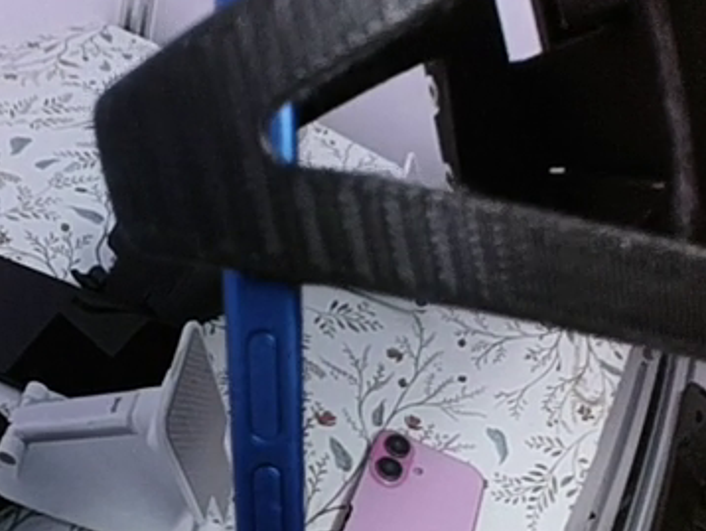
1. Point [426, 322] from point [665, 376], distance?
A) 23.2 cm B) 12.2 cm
A
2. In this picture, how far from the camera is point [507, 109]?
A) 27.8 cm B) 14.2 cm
B
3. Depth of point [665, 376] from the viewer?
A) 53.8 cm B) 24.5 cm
A
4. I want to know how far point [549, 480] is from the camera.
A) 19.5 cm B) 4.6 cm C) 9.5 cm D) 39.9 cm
D
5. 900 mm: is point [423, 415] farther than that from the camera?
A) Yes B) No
B
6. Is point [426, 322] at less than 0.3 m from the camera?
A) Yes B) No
B
